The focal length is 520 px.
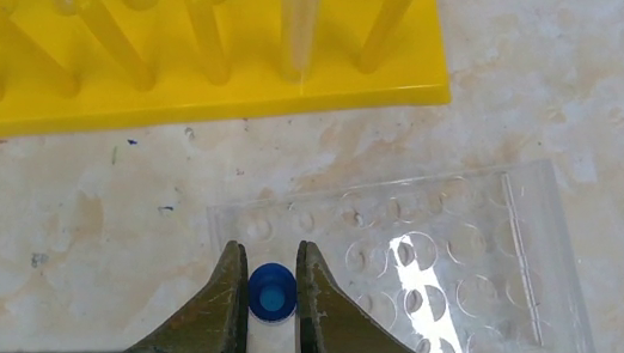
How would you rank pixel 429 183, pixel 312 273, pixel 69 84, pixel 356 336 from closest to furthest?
pixel 356 336, pixel 312 273, pixel 69 84, pixel 429 183

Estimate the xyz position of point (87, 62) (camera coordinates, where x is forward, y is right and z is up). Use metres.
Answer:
(0.219, -0.097, 0.049)

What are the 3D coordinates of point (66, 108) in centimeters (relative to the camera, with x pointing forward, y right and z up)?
(21.6, -10.5, 2.9)

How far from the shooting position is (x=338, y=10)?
9.06 inches

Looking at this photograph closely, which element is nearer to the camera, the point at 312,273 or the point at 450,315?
the point at 312,273

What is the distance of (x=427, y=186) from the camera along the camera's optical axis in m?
0.232

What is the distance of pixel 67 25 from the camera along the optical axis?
222 millimetres

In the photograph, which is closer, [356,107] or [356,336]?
[356,336]

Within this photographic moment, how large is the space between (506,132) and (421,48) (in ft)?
0.181

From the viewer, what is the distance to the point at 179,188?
22.5 centimetres

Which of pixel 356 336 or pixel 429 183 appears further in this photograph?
pixel 429 183

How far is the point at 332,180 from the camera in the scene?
23.0cm

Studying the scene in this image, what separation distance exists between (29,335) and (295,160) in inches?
5.31

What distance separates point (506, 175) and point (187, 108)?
0.144m

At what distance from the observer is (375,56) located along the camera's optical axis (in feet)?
0.695

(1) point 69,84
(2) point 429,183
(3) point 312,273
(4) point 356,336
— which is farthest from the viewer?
(2) point 429,183

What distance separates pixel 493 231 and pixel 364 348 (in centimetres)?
17.0

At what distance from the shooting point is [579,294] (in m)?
0.227

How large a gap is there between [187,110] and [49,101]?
0.058m

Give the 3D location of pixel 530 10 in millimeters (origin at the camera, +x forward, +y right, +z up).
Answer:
(251, 104, 79)

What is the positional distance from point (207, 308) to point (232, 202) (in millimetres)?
133

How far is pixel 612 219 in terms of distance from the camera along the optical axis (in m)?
0.234

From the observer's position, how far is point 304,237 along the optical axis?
0.737ft
